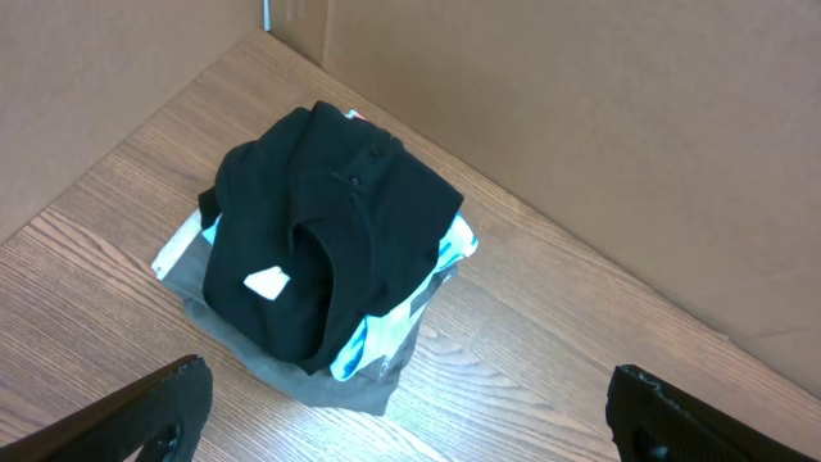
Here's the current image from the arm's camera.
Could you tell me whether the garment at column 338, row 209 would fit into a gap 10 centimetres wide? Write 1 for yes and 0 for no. 0
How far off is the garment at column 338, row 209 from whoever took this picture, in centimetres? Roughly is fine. approx. 34 centimetres
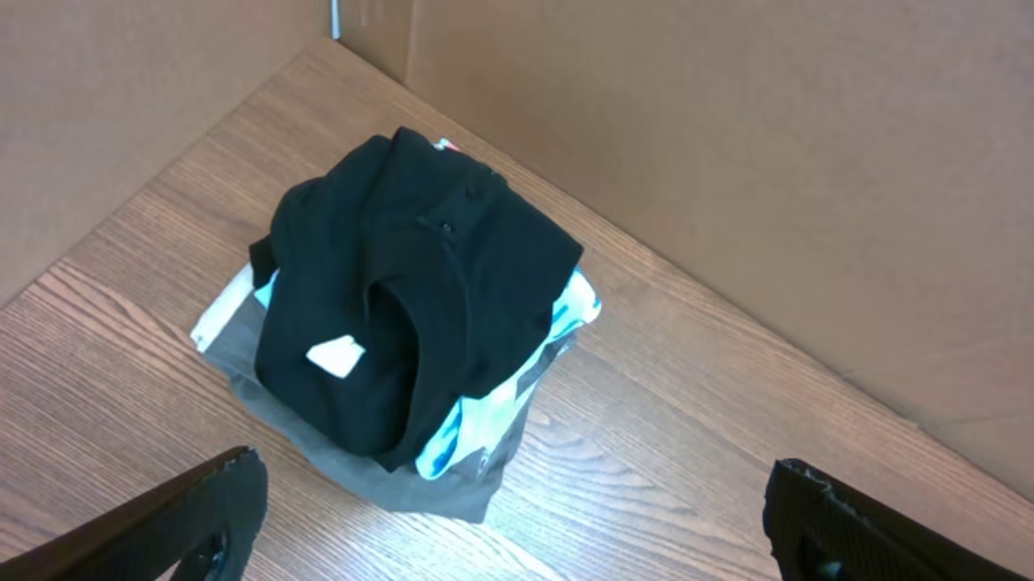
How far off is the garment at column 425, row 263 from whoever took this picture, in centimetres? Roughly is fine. approx. 35 centimetres
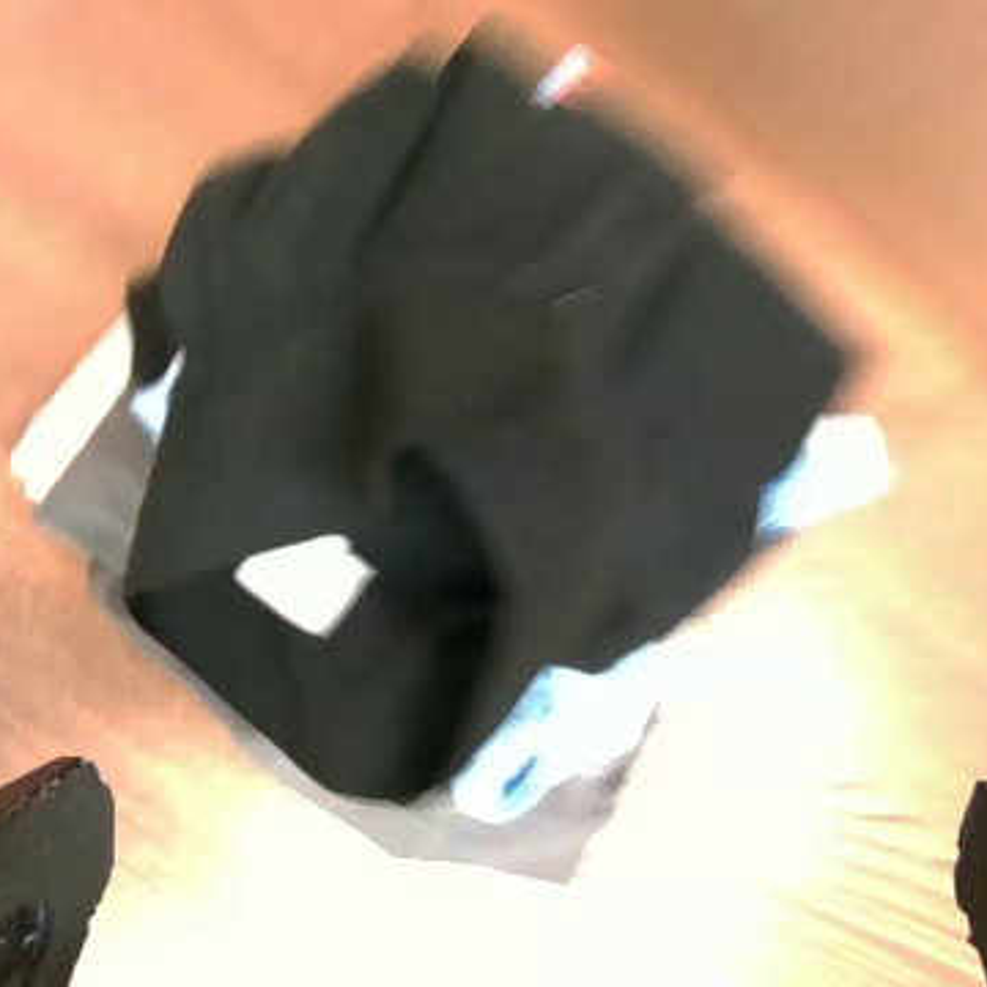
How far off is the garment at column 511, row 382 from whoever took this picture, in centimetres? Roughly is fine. approx. 24 centimetres
